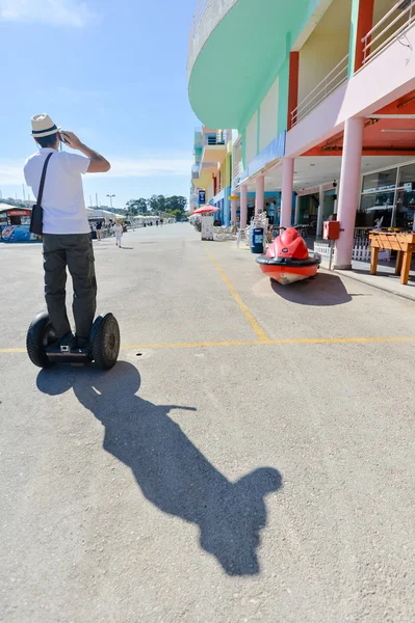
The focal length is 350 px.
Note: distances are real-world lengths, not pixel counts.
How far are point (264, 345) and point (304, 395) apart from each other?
1.20 meters

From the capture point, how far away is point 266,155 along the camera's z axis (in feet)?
53.6

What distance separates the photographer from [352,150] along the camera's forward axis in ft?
28.2

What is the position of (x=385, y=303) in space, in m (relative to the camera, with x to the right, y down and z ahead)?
(3.04, -0.13, 5.95)

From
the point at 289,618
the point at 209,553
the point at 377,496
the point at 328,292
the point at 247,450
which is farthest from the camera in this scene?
the point at 328,292

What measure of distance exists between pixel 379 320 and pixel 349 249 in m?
4.61

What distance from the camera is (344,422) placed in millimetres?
2602

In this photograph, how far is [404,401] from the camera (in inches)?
113

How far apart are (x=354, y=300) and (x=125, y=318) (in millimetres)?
3973

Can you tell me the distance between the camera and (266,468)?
2.14 meters

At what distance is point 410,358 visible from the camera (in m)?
3.71

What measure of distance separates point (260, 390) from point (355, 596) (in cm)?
174

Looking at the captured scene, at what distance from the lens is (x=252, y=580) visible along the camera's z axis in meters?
1.47

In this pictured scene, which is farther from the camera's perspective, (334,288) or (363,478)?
(334,288)

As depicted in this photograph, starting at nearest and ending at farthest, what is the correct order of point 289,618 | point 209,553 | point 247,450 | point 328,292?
1. point 289,618
2. point 209,553
3. point 247,450
4. point 328,292

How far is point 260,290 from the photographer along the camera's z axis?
711 centimetres

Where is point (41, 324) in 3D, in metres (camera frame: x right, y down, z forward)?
(-1.64, 0.13, 3.42)

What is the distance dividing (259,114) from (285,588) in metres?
20.8

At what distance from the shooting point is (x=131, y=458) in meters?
2.25

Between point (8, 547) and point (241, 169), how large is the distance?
1032 inches

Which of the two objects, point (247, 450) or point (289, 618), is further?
point (247, 450)

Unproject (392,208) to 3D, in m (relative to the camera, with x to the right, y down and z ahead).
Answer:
(8.26, -4.62, 15.52)

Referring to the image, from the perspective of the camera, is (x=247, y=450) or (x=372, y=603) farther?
(x=247, y=450)
